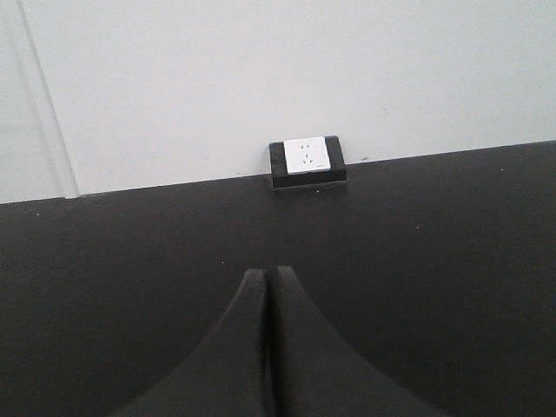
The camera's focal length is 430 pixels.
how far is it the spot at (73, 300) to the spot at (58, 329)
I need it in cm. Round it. 6 cm
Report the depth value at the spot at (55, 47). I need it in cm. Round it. 81 cm
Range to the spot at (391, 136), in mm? 893 mm
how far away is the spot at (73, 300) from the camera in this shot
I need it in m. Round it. 0.56 m
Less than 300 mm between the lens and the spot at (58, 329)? nope
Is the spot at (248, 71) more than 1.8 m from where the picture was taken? nope
